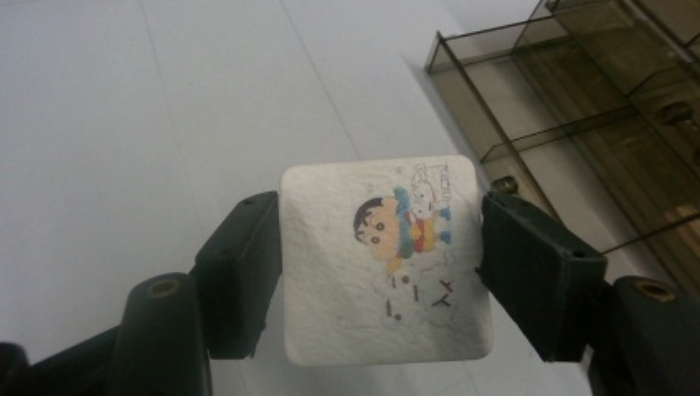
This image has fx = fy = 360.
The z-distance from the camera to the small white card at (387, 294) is 8.5 centimeters.
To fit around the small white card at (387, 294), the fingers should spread 4.9 centimeters.
